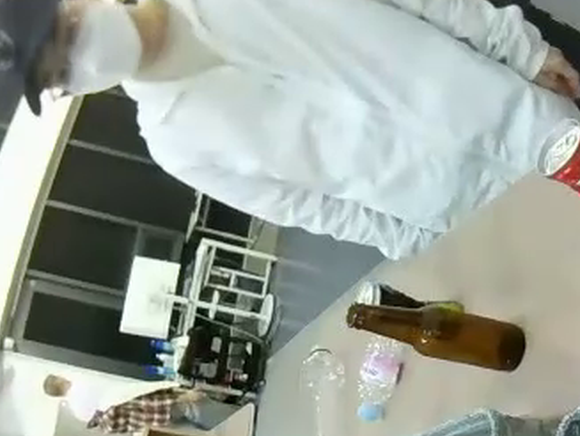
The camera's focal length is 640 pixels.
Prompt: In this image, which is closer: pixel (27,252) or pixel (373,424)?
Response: Pixel (373,424)

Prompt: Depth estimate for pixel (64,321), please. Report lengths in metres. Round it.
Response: Approx. 6.75 meters

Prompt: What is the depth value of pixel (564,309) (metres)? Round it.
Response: Approx. 0.59 meters

